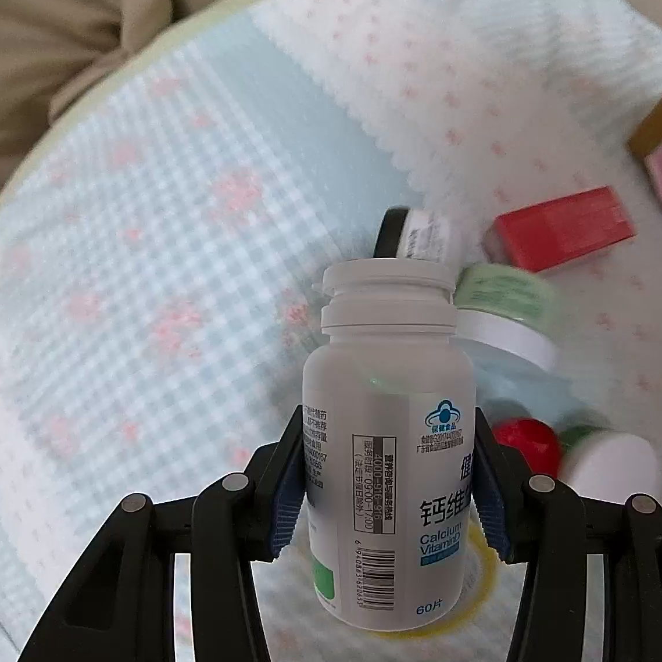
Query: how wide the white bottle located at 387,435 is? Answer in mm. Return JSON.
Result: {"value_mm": 48}
